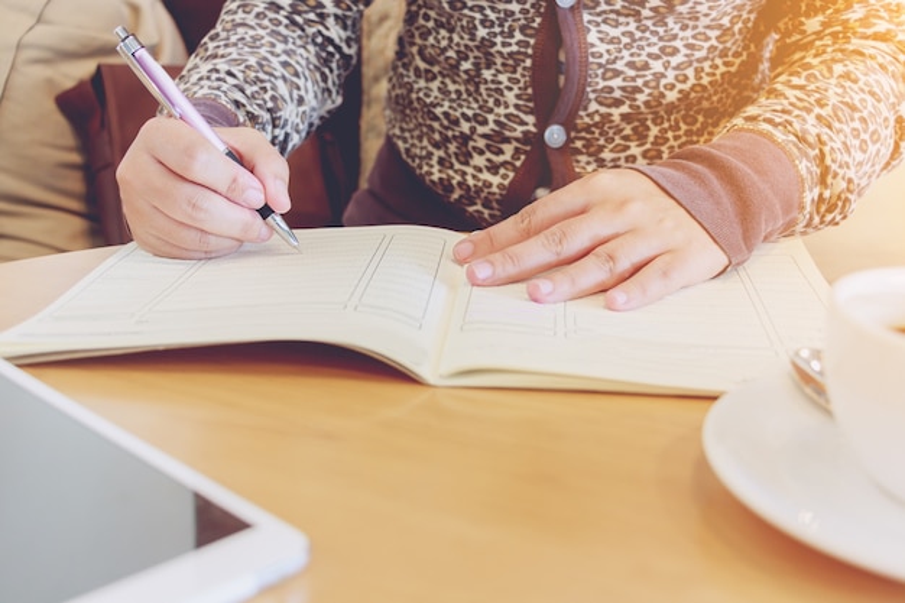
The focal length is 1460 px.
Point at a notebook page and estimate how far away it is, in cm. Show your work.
Position in the image: (652, 333)
Edges: (444, 350), (823, 310)
Apparent size = sqrt((823 - 444)**2 + (350 - 310)**2) = 381 px
True size ~ 16.3 cm
Distance from the camera = focal length * true size / apparent size = 1460 * 16.3 / 381 = 62.5 cm
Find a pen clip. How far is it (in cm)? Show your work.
Position in the image: (136, 67)
Edges: (116, 28), (177, 117)
Apparent size = sqrt((177 - 116)**2 + (117 - 28)**2) = 108 px
True size ~ 5.2 cm
Distance from the camera = focal length * true size / apparent size = 1460 * 5.2 / 108 = 70.3 cm
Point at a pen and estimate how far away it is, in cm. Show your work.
Position in the image: (187, 113)
Edges: (117, 29), (297, 246)
Apparent size = sqrt((297 - 117)**2 + (246 - 29)**2) = 282 px
True size ~ 13.9 cm
Distance from the camera = focal length * true size / apparent size = 1460 * 13.9 / 282 = 72.0 cm
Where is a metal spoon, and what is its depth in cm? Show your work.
Position in the image: (811, 375)
Edges: (800, 347), (830, 412)
Apparent size = sqrt((830 - 800)**2 + (412 - 347)**2) = 72 px
True size ~ 2.7 cm
Distance from the camera = focal length * true size / apparent size = 1460 * 2.7 / 72 = 54.8 cm
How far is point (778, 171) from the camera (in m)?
0.741
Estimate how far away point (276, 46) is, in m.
0.892
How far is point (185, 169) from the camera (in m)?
0.723
